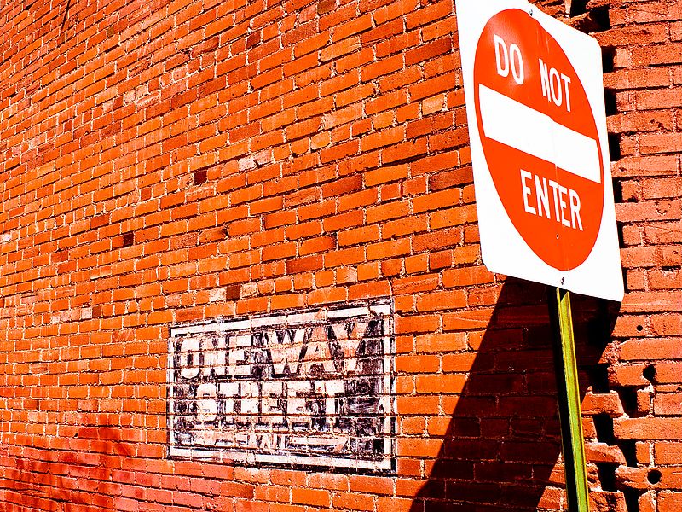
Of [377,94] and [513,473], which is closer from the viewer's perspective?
[513,473]

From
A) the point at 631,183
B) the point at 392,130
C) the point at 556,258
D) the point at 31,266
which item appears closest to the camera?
the point at 556,258

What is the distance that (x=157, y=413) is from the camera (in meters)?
4.33

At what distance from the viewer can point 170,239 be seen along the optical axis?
14.3 ft

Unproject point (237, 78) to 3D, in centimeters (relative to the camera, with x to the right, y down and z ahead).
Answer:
(-52, -90, 410)

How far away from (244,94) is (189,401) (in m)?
1.58

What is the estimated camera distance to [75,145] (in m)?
5.11

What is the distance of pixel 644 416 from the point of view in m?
2.69

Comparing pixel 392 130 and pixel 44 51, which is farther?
pixel 44 51

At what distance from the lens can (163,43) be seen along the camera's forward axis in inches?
179

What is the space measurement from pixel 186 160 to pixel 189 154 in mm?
45

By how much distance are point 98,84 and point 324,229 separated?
2.17 meters

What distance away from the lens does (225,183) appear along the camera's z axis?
4094 millimetres

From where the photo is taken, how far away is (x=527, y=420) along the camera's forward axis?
2864 mm

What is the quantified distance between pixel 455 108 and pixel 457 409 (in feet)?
3.84

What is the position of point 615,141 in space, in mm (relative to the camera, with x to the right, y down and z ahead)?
(969, -404, 2840)

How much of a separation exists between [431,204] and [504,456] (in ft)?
3.30

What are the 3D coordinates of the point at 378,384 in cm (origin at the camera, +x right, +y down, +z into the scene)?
(16, 53, 333)

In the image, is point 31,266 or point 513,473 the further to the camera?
point 31,266

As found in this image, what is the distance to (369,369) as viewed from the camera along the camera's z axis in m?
3.37

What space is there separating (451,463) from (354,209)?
3.76 feet

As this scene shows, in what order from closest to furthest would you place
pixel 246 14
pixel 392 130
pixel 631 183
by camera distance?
pixel 631 183, pixel 392 130, pixel 246 14

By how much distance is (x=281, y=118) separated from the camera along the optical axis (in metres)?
3.87
